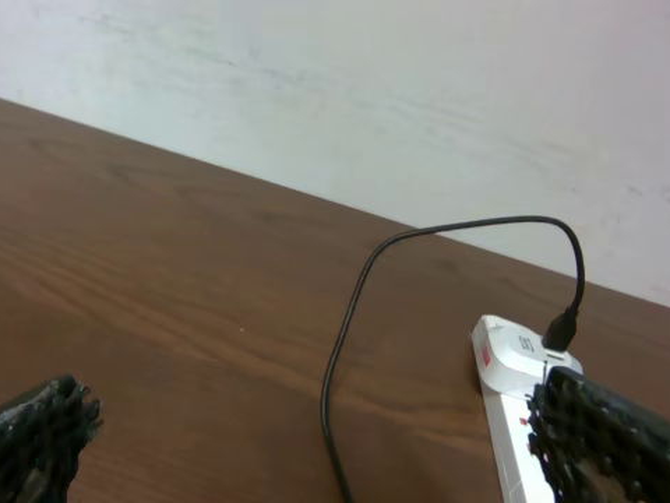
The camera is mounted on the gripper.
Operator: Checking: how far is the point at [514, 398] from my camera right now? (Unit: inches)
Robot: 13.4 in
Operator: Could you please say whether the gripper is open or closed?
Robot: It is open.
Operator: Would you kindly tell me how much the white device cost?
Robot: I can't tell from a photo.
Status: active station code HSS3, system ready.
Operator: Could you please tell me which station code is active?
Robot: The active station code is HSS3.
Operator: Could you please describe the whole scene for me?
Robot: A brown wood-grain surface meets a pale, slightly marked wall. A black cable curves up and over to a white device that looks like a power strip on the right. Dark, shiny, rough-textured gripper fingers show at the lower left and lower right edges.
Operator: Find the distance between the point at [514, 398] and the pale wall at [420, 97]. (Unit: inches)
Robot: 14.2 in
